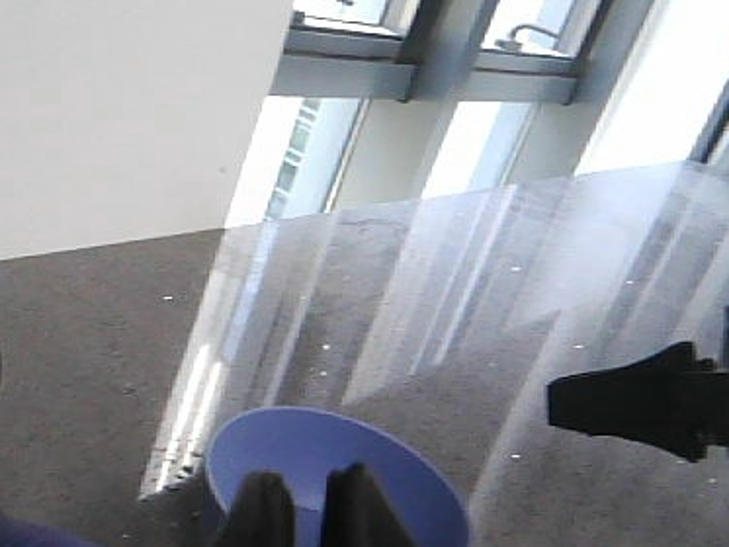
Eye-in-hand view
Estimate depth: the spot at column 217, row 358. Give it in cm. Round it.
The spot at column 217, row 358 sits about 72 cm away.
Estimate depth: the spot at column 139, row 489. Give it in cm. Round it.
The spot at column 139, row 489 sits about 56 cm away.
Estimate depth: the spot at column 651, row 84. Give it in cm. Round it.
The spot at column 651, row 84 sits about 250 cm away.
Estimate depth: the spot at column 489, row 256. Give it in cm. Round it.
The spot at column 489, row 256 sits about 115 cm away.
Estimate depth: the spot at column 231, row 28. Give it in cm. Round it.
The spot at column 231, row 28 sits about 83 cm away.
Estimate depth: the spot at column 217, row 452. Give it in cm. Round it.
The spot at column 217, row 452 sits about 51 cm away.
